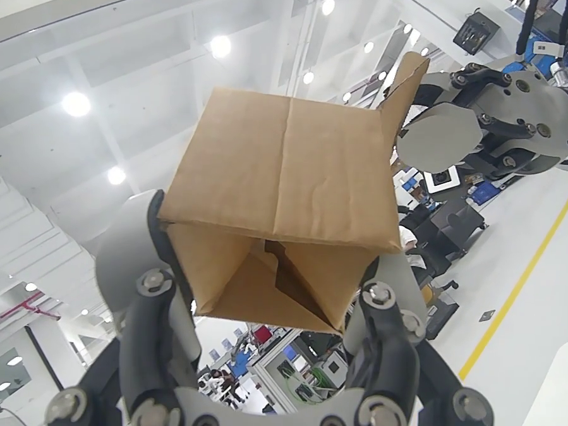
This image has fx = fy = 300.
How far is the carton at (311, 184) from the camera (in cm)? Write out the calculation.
Real size ≈ 8.4 cm
Edge pixels: (179, 163), (396, 199)
Size in the image = √((396 − 179)² + (199 − 163)²) = 220 px
Depth = focal length × real size ÷ size in the image = 300 × 8.4 ÷ 220 = 11.5 cm
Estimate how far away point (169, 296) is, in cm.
8.8
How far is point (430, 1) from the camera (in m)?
2.675
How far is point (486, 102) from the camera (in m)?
0.228
